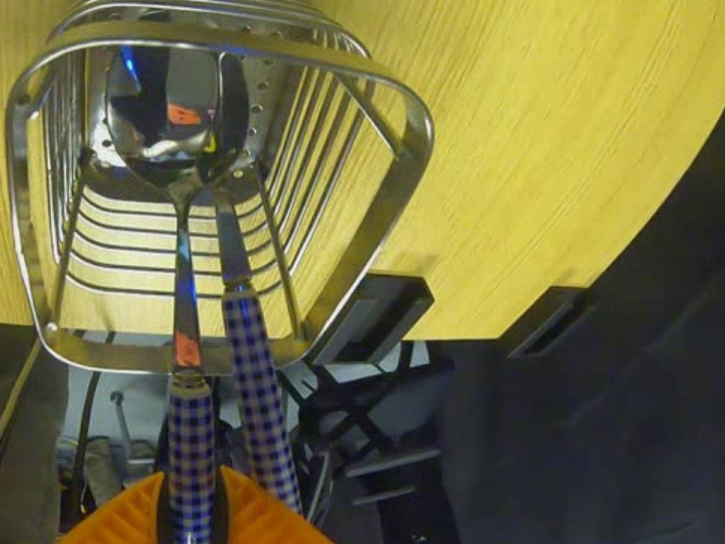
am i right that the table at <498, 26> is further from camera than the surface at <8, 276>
no
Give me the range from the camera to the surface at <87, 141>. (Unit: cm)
The camera is 15.4 cm from the surface at <87, 141>.
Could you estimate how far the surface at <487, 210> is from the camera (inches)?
Approximately 11.0 in.
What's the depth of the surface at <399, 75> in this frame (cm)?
The camera is 19.2 cm from the surface at <399, 75>.
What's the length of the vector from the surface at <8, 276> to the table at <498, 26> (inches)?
11.1 in
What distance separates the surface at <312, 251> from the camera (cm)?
Looks like 26.9 cm.
